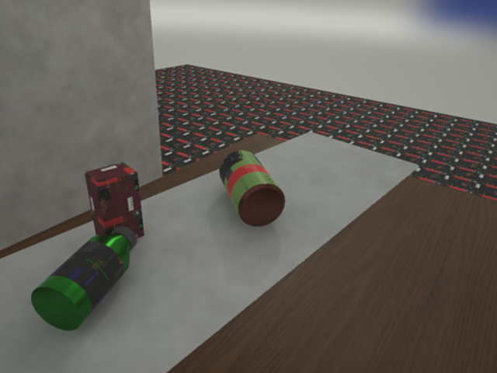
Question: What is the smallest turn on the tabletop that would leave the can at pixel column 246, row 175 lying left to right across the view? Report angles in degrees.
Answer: 73

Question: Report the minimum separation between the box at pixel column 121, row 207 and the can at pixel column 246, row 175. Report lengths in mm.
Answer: 121

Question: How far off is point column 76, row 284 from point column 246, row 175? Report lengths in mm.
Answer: 251

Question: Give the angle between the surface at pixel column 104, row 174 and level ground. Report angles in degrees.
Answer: 0

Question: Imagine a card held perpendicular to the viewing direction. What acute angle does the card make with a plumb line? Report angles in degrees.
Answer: 28

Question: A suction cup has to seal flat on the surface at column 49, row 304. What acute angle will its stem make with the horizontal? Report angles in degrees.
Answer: 0

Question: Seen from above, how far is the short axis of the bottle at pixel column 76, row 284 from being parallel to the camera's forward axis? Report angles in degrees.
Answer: 75

